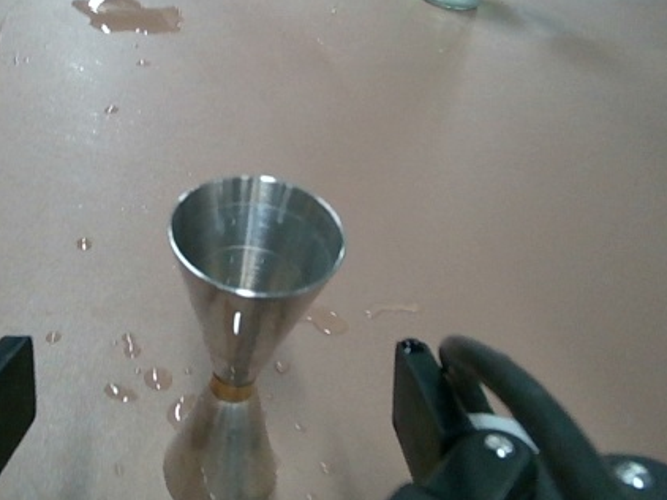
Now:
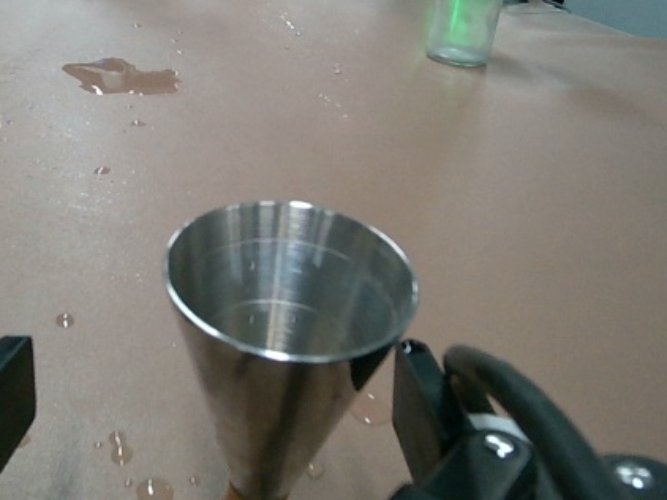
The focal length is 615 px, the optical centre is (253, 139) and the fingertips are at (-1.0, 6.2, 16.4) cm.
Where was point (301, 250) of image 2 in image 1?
[267, 211]
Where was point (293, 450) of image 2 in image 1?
[257, 351]
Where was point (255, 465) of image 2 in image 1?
[230, 361]
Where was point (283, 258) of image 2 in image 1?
[254, 217]
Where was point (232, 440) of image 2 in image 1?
[214, 344]
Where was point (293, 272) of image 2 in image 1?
[261, 227]
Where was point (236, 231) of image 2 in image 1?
[220, 198]
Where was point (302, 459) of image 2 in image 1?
[264, 358]
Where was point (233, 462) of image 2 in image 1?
[215, 358]
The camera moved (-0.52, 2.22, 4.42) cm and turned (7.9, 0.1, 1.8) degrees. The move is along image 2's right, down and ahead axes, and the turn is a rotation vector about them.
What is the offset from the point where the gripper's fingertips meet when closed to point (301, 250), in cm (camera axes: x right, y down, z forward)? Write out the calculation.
Match in image 1: (267, 211)
Lens distortion: small
Without the rotation = (267, 211) rotated by (-7.9, -0.1, -1.8) degrees = (270, 298)
Parallax in y = 298 − 250 = 48 px
Pixels from centre = 298 − 139 = 159 px
Depth = (focal length × move down − pixels from centre × move ahead) ÷ parallax = (615 × 2.22 − 159 × 4.42) ÷ 48 = (1365.3 − 702.78) ÷ 48 = 662.52 ÷ 48 = 13.8 cm
Right of the camera = (x − centre x) × depth ÷ focal length = (301 − 253) × 13.8 ÷ 615 = 1.1 cm
Down from the camera = (y − centre y) × depth ÷ focal length = (250 − 139) × 13.8 ÷ 615 = 2.5 cm
Offset = (right, down, depth) − fingertips = (1.1, 2.5, 13.8) − (-1.0, 6.2, 16.4) = (2.1, -3.7, -2.6) cm
Between the fingers? no
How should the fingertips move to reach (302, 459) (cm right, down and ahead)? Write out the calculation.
Match in image 1: (264, 358)
Lens distortion: small, but the shift is too small to rely on once the turn is undone
Depth ≈ 15.6 cm
Right of the camera = (x − centre x) × depth ÷ focal length = (302 − 253) × 15.6 ÷ 615 = 1.2 cm
Down from the camera = (y − centre y) × depth ÷ focal length = (459 − 139) × 15.6 ÷ 615 = 8.1 cm
Offset = (right, down, depth) − fingertips = (1.2, 8.1, 15.6) − (-1.0, 6.2, 16.4) = (2.2, 1.9, -0.8) cm
Between the fingers? no
